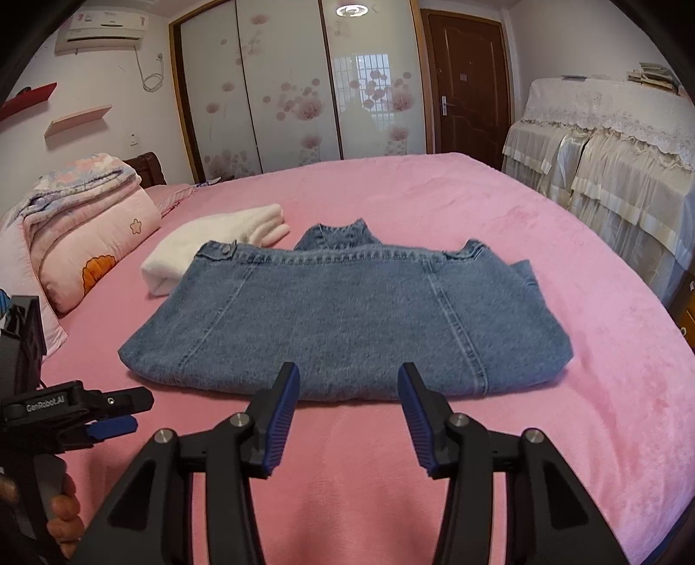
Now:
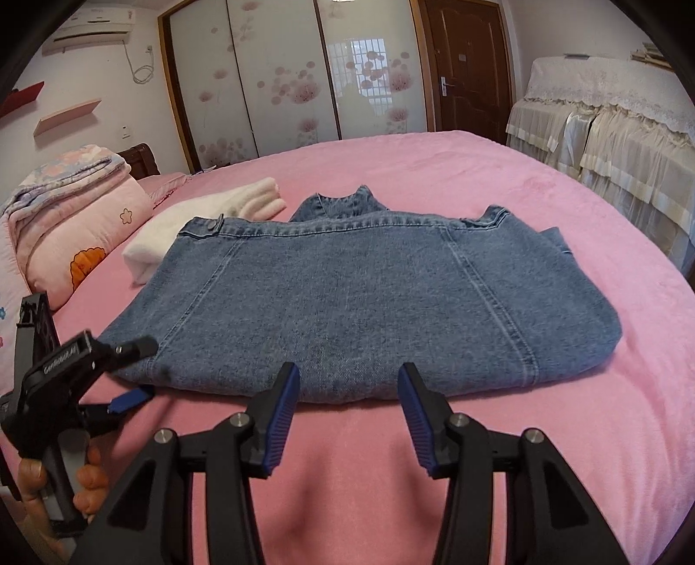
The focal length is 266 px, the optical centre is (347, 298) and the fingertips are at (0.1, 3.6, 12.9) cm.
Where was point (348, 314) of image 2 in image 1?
[341, 334]
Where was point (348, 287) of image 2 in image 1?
[342, 312]
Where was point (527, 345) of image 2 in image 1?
[480, 362]
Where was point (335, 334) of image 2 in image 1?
[331, 350]
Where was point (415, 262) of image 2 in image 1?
[398, 292]
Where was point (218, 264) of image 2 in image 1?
[233, 286]
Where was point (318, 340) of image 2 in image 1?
[318, 353]
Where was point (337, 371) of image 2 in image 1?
[332, 377]
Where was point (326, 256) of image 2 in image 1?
[325, 284]
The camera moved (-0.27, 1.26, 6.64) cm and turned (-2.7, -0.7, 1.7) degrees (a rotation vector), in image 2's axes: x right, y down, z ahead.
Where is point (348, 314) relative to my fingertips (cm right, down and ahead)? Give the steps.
In image 1: (341, 334)
Lens distortion: small
With the camera's turn undone = (341, 334) rotated by (2.7, 0.7, -1.7) degrees = (345, 321)
Shift in y = 321 - 314 = 7 px, too small to triangulate
Depth by eye: about 23.1 cm
Right of the camera = (x - centre x) * depth / focal length = (348 - 347) * 23.1 / 266 = 0.1 cm
Down from the camera = (y - centre y) * depth / focal length = (314 - 298) * 23.1 / 266 = 1.4 cm
Offset = (right, down, depth) - fingertips = (0.1, 1.4, 23.1) - (0.1, 3.6, 12.9) = (0.0, -2.2, 10.2) cm
Between the fingers? no
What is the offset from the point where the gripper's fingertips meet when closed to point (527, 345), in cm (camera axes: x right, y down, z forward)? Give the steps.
In image 1: (480, 362)
Lens distortion: too large to triangulate
Depth by eye: about 17.6 cm
Right of the camera: about 14.4 cm
Down from the camera: about 3.7 cm
Offset = (right, down, depth) - fingertips = (14.4, 3.7, 17.6) - (0.1, 3.6, 12.9) = (14.3, 0.1, 4.7) cm
Between the fingers? no
